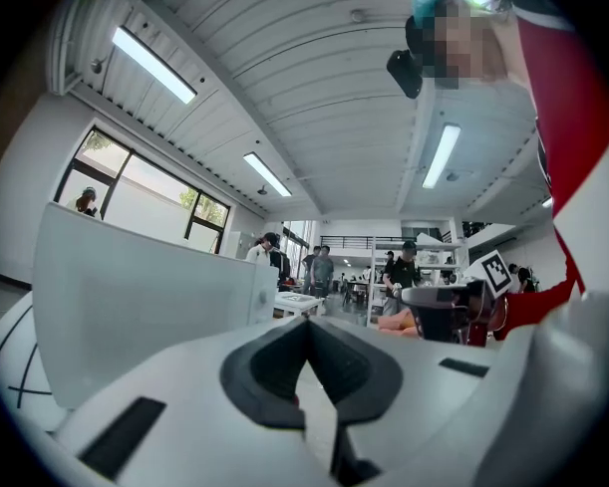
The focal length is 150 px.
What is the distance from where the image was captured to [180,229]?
104.66 inches

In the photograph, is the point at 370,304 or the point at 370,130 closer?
the point at 370,130

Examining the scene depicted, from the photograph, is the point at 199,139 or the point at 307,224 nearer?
the point at 199,139

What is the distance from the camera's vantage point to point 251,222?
4441mm

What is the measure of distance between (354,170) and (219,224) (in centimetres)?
345.7

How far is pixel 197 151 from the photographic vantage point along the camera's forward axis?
2.222m

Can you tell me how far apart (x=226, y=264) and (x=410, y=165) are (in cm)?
270.8

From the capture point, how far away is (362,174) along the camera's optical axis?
258.4cm

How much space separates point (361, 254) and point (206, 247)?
4821 millimetres

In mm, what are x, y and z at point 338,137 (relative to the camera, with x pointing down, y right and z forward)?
(-1516, 483, 1863)

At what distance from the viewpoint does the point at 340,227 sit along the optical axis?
5.535 metres

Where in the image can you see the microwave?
(135, 288)

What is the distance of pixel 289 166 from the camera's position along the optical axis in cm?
238.5

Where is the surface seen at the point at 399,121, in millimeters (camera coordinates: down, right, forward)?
(-1536, 1190, 1390)

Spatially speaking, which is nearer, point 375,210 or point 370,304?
point 370,304

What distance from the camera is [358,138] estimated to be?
1.817 meters

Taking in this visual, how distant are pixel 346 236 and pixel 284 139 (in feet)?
13.498

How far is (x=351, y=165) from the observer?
2.406 m
